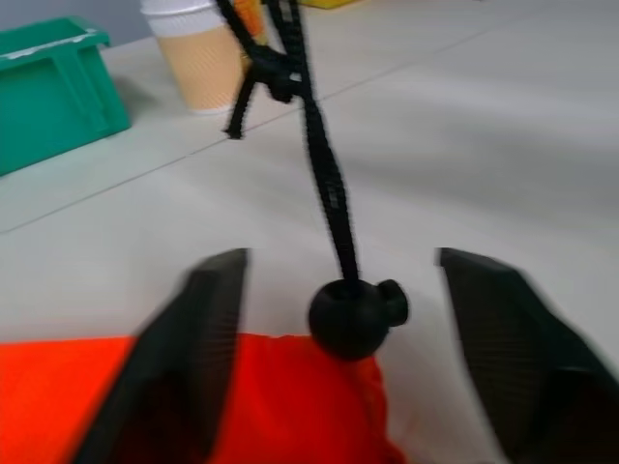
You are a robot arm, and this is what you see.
is the camera less than 700 mm away from the spot at pixel x=41, y=88
Answer yes or no.
=> Yes
For this image, is the spot at pixel x=221, y=70 less than 700 mm away from the camera? Answer yes or no.
=> Yes
Report the depth value at the spot at pixel x=493, y=281.
=> The z-distance from the camera to the spot at pixel x=493, y=281 is 79 mm.
Which is more close to camera, the spot at pixel x=55, y=68 or the spot at pixel x=232, y=21?
=> Out of the spot at pixel x=55, y=68 and the spot at pixel x=232, y=21, closest to the camera is the spot at pixel x=232, y=21.
Check whether the spot at pixel x=449, y=267 lies at a greater depth than the spot at pixel x=126, y=193. Answer yes or no.
=> No
